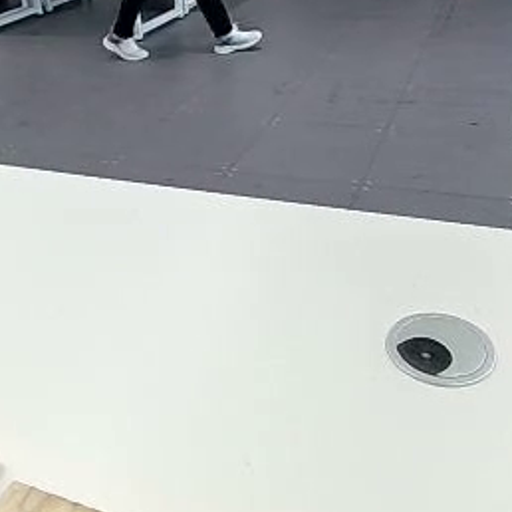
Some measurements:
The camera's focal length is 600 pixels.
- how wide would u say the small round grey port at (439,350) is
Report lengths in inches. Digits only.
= 2.2
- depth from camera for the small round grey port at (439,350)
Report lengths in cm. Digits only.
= 33.9
